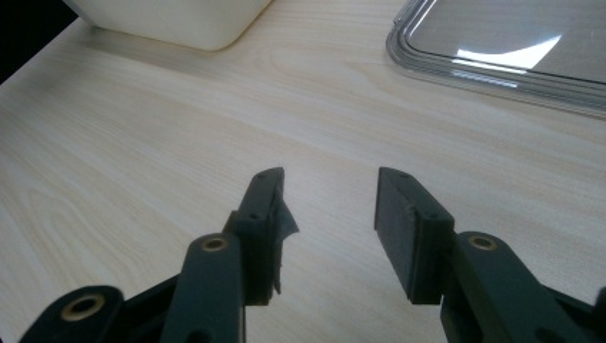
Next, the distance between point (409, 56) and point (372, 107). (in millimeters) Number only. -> 43
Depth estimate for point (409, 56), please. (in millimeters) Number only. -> 196
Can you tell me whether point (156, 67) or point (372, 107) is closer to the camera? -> point (372, 107)
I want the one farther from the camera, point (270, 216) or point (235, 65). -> point (235, 65)
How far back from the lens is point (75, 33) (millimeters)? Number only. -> 401
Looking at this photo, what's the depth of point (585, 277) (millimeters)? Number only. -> 117
